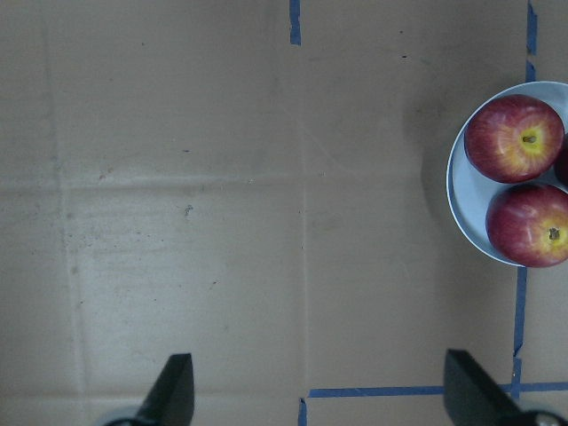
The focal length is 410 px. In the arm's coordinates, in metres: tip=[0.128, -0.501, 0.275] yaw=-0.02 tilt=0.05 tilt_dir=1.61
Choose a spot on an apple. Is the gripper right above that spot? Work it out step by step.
Apple: pixel (513, 137)
Where the gripper would land: (299, 252)
Gap right in the picture: about 0.182 m
Gap up in the picture: about 0.107 m
Picture right, in the arm's axes = (cos(yaw), sin(yaw)) = (cos(-0.02), sin(-0.02)) = (1.000, -0.020)
Picture up, in the arm's axes = (-sin(yaw), cos(yaw)) = (0.020, 1.000)
Move = gap right * picture right + gap up * picture up = 0.182 * (1.000, -0.020) + 0.107 * (0.020, 1.000) = (0.184, 0.103) m
Target = tip + move = (0.128, -0.501) + (0.184, 0.103) = (0.312, -0.398) m
Length of the move = sqrt(0.184^2 + 0.103^2) = 0.211 m
Lined up (within 0.02 m)? 0.211 >= 0.02, so no
